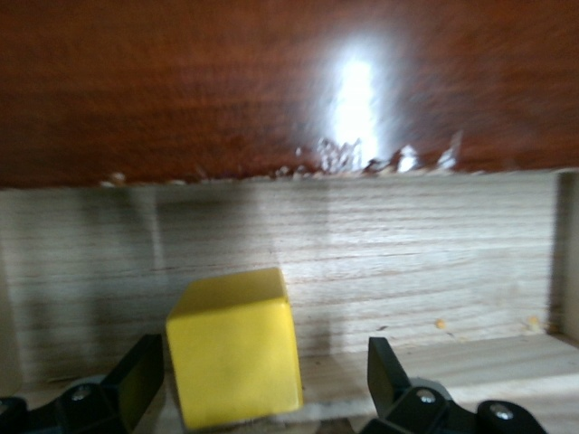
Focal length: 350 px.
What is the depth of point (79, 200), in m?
0.175
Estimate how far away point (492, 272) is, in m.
0.205
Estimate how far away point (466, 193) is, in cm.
19.8
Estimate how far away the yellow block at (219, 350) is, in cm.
13.7
